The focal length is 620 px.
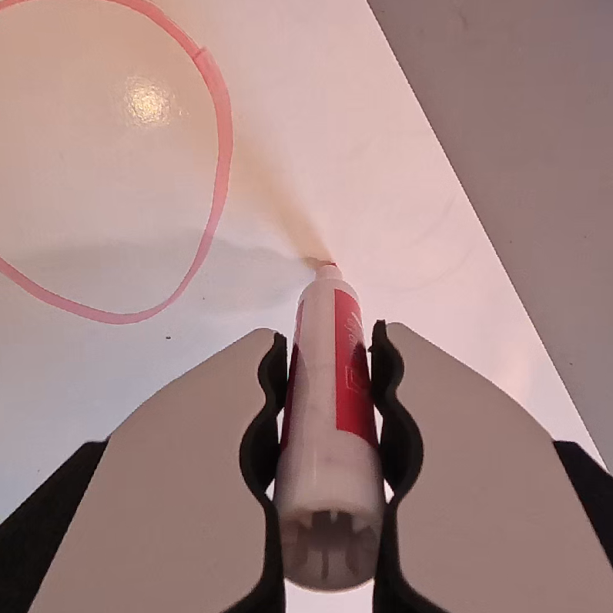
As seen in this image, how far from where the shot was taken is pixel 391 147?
0.201 meters

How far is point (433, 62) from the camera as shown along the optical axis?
0.204 m

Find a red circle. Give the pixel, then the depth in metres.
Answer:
(80,156), 0.183 metres

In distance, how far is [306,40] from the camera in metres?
0.196

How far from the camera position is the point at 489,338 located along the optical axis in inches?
8.22

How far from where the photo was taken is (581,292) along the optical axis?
0.709 feet

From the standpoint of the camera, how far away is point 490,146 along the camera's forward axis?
20.9 cm

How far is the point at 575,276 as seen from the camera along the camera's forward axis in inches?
8.49

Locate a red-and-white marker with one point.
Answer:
[332,437]

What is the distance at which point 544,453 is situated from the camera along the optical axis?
3.49 inches

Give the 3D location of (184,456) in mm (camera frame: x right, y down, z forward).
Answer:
(-18, 23, 91)

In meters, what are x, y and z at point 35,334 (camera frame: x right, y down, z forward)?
(-0.077, 0.009, 0.181)
